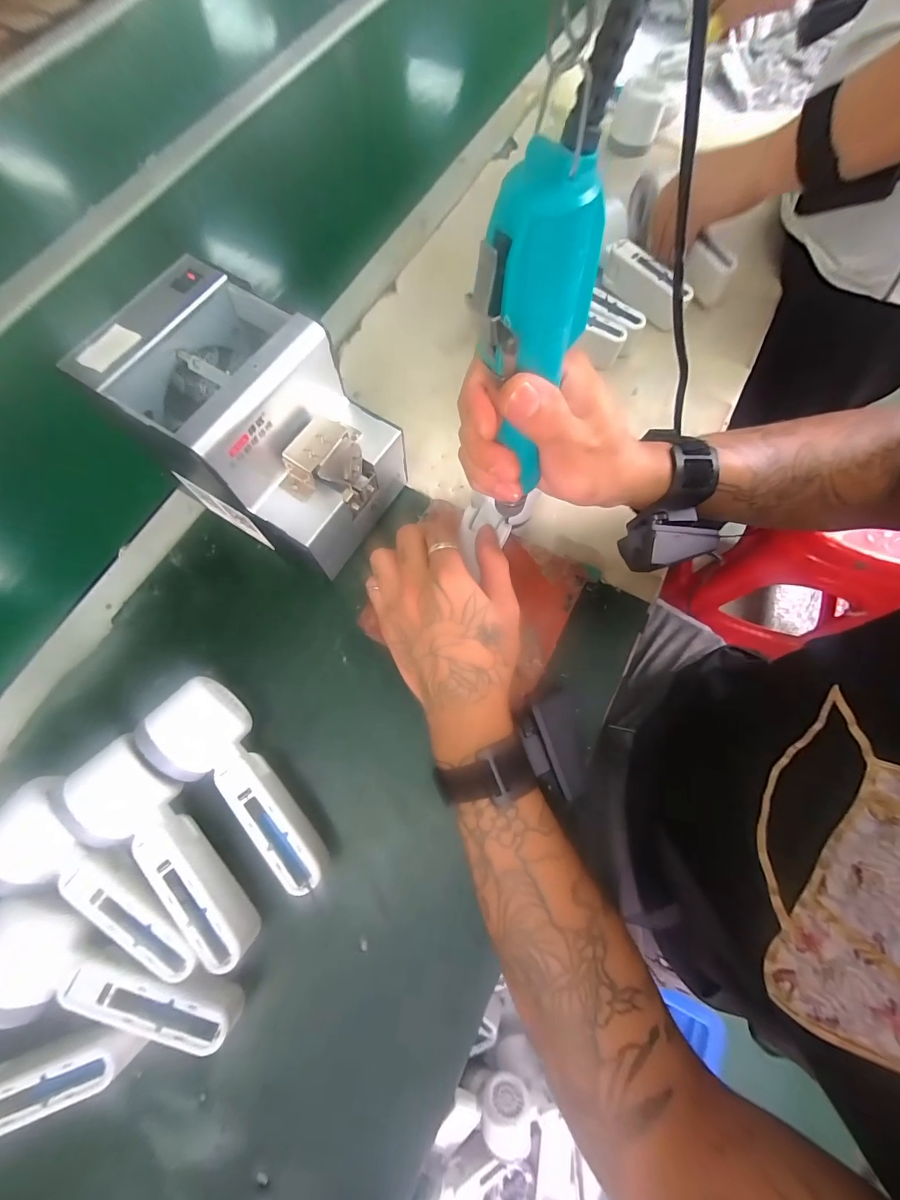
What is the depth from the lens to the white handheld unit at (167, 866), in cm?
28.7
